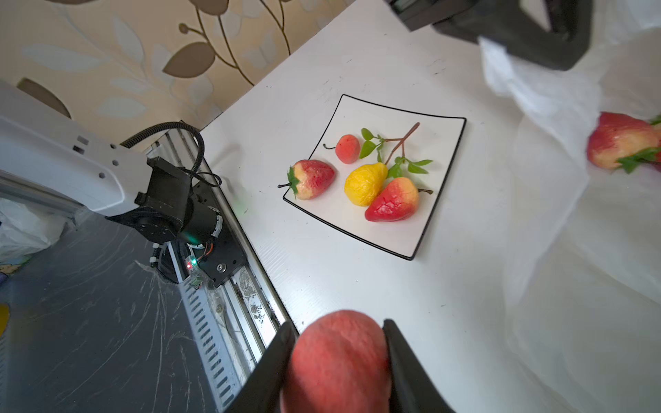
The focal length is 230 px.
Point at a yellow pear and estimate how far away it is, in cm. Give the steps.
Location: (363, 184)
Endpoints: (350, 200), (382, 163)
Size in pixels = √((382 - 350)² + (200 - 163)²) = 49 px
Real size ≈ 6.5 cm
Distance from the camera = focal length × real size / size in pixels = 230 × 6.5 / 49 = 30.5 cm
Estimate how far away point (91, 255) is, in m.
0.469
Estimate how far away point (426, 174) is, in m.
0.341
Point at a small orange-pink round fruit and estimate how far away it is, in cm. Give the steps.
Location: (347, 148)
Endpoints: (341, 161), (355, 137)
Size in pixels = √((355 - 341)² + (161 - 137)²) = 28 px
Real size ≈ 4.1 cm
Distance from the camera = focal length × real size / size in pixels = 230 × 4.1 / 28 = 33.7 cm
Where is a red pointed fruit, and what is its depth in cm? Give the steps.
Location: (393, 200)
Endpoints: (380, 221), (413, 184)
Size in pixels = √((413 - 380)² + (221 - 184)²) = 50 px
Real size ≈ 6.0 cm
Distance from the camera = focal length × real size / size in pixels = 230 × 6.0 / 50 = 27.6 cm
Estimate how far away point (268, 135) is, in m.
0.474
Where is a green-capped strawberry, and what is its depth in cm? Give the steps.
Location: (312, 179)
Endpoints: (292, 190), (328, 164)
Size in pixels = √((328 - 292)² + (190 - 164)²) = 44 px
Real size ≈ 7.0 cm
Distance from the camera = focal length × real size / size in pixels = 230 × 7.0 / 44 = 36.6 cm
